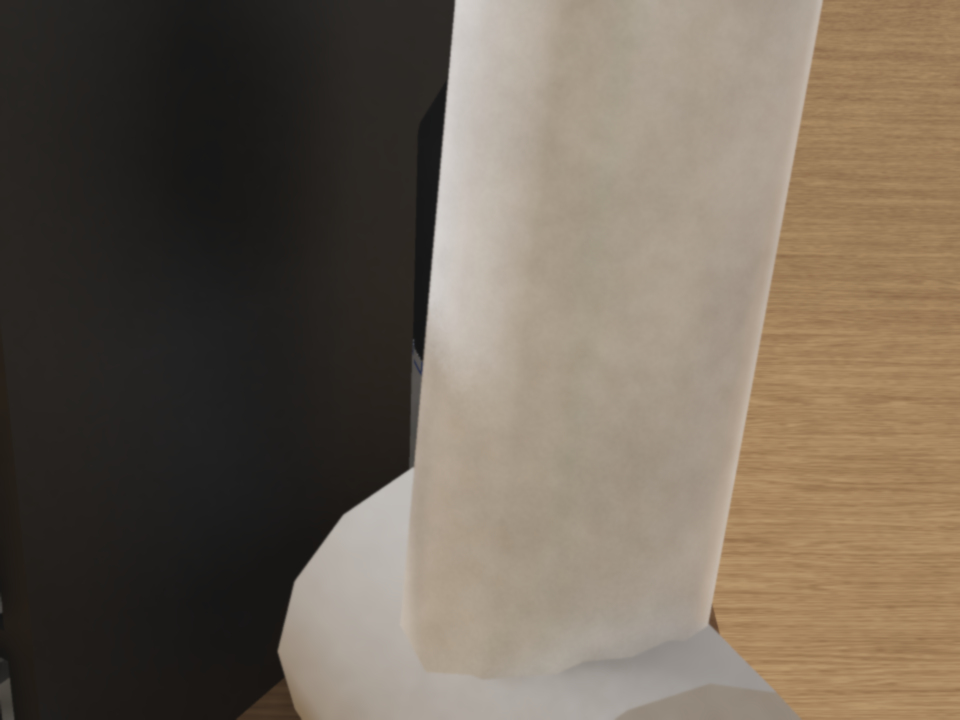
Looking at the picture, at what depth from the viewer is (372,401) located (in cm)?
73.5

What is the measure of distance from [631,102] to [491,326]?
59 mm

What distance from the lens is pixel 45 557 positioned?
590mm

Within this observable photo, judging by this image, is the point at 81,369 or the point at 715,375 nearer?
the point at 715,375

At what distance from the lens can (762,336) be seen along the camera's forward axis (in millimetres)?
2494

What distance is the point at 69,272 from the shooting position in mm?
559

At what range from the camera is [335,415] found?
71.4 cm

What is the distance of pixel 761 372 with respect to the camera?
7.913 ft

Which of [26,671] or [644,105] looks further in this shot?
[26,671]

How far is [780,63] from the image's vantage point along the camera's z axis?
36.6cm

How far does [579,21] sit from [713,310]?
69 mm

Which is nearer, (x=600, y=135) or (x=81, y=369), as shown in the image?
(x=600, y=135)

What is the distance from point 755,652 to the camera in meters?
1.922

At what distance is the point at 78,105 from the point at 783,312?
208.0 cm

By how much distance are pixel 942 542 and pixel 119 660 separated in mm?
1596

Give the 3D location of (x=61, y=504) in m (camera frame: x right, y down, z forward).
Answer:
(-0.129, 0.045, 0.588)

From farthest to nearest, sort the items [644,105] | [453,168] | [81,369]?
[81,369], [453,168], [644,105]

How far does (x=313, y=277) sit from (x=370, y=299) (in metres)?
0.043

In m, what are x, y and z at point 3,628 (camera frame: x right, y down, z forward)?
(-0.152, 0.085, 0.605)

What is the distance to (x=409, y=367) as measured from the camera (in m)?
0.752

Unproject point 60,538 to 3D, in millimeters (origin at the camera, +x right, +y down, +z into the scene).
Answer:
(-131, 56, 593)

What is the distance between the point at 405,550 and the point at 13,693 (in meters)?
0.209

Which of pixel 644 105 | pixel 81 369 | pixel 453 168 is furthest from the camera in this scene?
pixel 81 369
